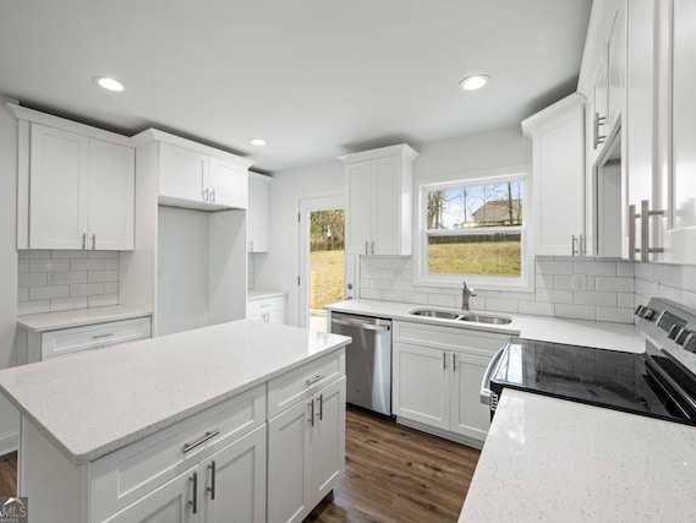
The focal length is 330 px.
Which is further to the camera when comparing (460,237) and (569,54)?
(460,237)

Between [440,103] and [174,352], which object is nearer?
[174,352]

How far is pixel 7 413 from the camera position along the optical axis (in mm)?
2326

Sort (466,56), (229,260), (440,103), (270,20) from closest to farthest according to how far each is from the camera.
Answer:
(270,20), (466,56), (440,103), (229,260)

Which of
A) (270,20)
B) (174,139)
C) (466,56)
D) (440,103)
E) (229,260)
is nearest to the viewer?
(270,20)

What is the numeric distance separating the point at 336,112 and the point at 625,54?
1858 millimetres

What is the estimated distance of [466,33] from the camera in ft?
5.55

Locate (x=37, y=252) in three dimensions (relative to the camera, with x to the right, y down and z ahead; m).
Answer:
(-2.59, -0.07, 2.68)

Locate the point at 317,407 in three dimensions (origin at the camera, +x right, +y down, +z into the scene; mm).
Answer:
(-154, 724, 1635)

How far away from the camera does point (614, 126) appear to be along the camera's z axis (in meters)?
1.29

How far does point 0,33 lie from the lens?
1634 millimetres

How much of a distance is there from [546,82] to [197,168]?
2913 millimetres

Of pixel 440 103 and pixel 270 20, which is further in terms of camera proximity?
pixel 440 103

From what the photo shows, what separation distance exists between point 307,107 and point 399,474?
8.70ft

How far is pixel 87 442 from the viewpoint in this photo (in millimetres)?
834

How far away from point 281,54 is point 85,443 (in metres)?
1.94

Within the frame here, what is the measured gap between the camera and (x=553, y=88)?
2.24m

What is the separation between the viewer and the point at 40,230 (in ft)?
8.01

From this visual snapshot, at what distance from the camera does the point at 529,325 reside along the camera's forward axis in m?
2.37

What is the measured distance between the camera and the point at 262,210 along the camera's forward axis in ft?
14.1

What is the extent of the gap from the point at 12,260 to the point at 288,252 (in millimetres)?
2538

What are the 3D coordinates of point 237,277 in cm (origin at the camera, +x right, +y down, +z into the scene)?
(-124, 18, 366)

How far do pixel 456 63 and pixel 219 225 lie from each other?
2.98 meters
